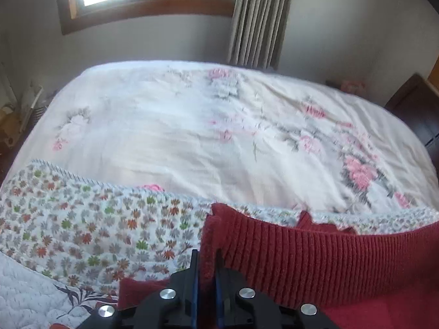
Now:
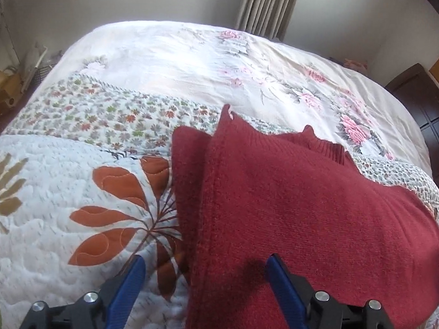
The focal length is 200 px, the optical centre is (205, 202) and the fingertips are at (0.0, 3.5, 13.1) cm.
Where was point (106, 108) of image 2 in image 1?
[60, 223]
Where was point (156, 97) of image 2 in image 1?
[117, 196]
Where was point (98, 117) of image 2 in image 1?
[53, 238]
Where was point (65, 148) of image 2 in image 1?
[25, 284]
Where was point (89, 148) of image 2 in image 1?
[46, 285]
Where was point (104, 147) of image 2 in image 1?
[61, 283]
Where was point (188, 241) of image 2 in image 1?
out of view
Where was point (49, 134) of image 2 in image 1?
[11, 255]
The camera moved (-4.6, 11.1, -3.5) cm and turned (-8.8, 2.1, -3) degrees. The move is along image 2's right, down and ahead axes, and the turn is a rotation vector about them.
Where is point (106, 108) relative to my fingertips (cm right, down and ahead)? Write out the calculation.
Same point in image 1: (60, 223)
Lens distortion: too large to triangulate
Estimated depth ≈ 22.1 cm
Right of the camera ≈ -13.2 cm
Down from the camera ≈ -12.6 cm
From the fingertips = (right, down, depth) - fingertips = (-13.2, -12.6, 22.1) - (0.0, 3.5, 13.1) = (-13.2, -16.1, 9.0) cm
If I closed now, would that point be between the fingertips? no
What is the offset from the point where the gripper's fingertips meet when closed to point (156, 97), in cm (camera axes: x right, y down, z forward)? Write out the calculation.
Same point in image 1: (117, 196)
Lens distortion: too large to triangulate
Estimated depth ≈ 27.0 cm
Right of the camera ≈ -7.6 cm
Down from the camera ≈ -16.2 cm
From the fingertips = (right, down, depth) - fingertips = (-7.6, -16.2, 27.0) - (0.0, 3.5, 13.1) = (-7.6, -19.7, 13.9) cm
If I closed now, would that point be between the fingertips? no
